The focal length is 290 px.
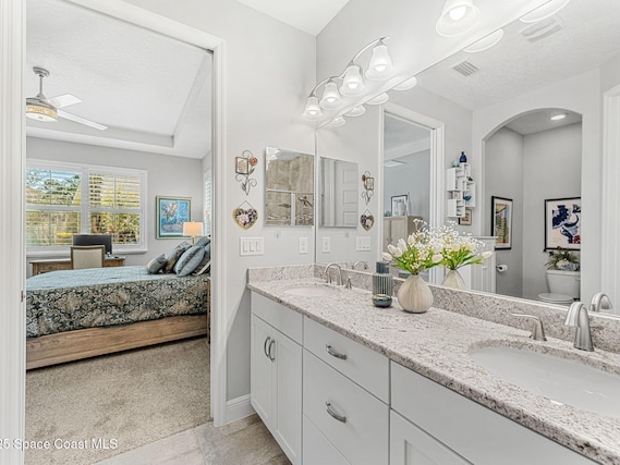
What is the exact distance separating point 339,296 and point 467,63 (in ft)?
4.18

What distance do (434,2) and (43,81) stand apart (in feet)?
12.9

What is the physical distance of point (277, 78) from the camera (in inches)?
81.6

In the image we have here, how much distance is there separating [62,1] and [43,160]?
14.7ft

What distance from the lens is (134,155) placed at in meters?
5.48

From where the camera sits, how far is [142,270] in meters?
3.79

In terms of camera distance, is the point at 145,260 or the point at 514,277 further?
the point at 145,260

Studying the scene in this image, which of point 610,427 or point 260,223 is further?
point 260,223

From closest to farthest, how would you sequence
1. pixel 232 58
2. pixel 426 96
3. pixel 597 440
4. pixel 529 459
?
pixel 597 440
pixel 529 459
pixel 426 96
pixel 232 58

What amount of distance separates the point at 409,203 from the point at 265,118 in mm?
1145

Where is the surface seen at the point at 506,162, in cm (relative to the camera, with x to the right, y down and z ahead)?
(78, -28, 114)

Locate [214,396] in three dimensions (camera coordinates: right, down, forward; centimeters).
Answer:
(-60, 104, 187)

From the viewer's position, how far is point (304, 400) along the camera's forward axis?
130cm

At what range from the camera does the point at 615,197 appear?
2.79 feet

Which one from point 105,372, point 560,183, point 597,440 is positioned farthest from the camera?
point 105,372

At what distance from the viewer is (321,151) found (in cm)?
222

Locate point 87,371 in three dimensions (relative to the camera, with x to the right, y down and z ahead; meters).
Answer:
(-1.87, 1.18, 2.54)

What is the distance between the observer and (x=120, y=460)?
5.15 ft

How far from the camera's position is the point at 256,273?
6.47ft

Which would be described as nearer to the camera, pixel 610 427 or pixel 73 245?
pixel 610 427

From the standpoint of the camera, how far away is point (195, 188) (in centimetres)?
601

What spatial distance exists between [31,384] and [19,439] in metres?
1.27

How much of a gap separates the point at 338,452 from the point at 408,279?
727 mm
